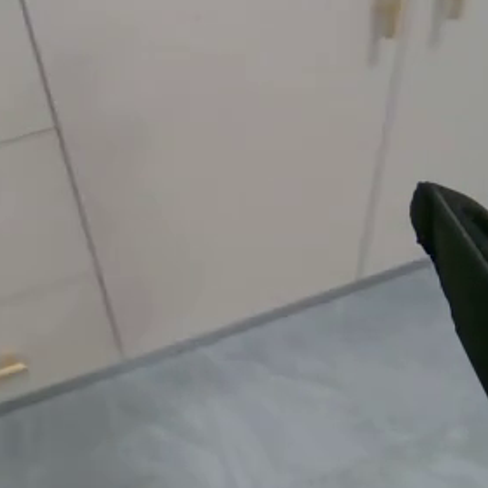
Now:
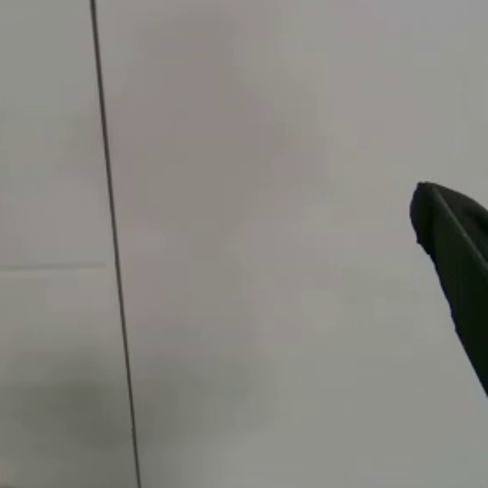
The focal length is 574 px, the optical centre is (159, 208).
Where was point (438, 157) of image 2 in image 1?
[220, 11]
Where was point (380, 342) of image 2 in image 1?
[238, 159]
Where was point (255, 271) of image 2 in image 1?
[142, 114]
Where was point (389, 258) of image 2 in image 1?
[219, 89]
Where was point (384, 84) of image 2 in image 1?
out of view
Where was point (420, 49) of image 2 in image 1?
out of view
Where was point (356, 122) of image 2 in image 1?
out of view
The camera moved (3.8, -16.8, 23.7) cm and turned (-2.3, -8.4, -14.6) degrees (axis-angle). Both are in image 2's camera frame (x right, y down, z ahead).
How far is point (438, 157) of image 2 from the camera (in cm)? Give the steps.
Same point in image 1: (220, 11)
Lens distortion: small
Corrected for the turn = (220, 11) rotated by (2.3, 8.4, 14.6) degrees = (361, 12)
Shift in y = 12 - 157 = -145 px
Pixels from centre = 12 - 208 = -196 px
Depth = (focal length * move down - pixels from centre * move ahead) / shift = (574 * (-16.8) - (-196) * 23.7) / (-145) = (-9643.2 - (-4645.2)) / (-145) = -4998 / (-145) = 34.5 cm
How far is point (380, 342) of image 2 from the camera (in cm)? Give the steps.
Same point in image 1: (238, 159)
Lens distortion: small
Corrected for the turn = (238, 159) rotated by (2.3, 8.4, 14.6) degrees = (339, 167)
Shift in y = 167 - 342 = -175 px
Pixels from centre = 167 - 208 = -41 px
Depth = (focal length * move down - pixels from centre * move ahead) / shift = (574 * (-16.8) - (-41) * 23.7) / (-175) = (-9643.2 - (-971.7)) / (-175) = -8671.5 / (-175) = 49.6 cm
